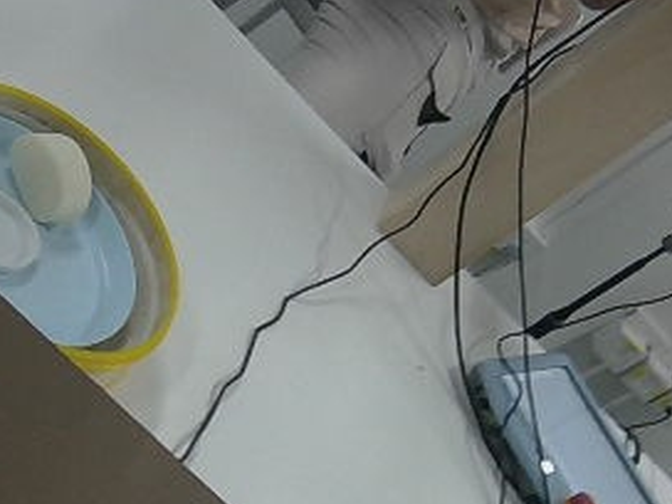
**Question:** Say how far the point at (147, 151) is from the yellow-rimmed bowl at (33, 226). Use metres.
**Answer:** 0.240

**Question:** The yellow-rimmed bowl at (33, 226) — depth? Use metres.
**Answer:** 0.763

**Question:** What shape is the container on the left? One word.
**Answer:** Round

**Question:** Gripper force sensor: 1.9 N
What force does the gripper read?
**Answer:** 1.9 N

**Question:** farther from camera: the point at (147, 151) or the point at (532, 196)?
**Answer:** point at (532, 196)

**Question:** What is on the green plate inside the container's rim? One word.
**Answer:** Blue

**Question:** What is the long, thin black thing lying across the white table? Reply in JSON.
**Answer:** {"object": "cable"}

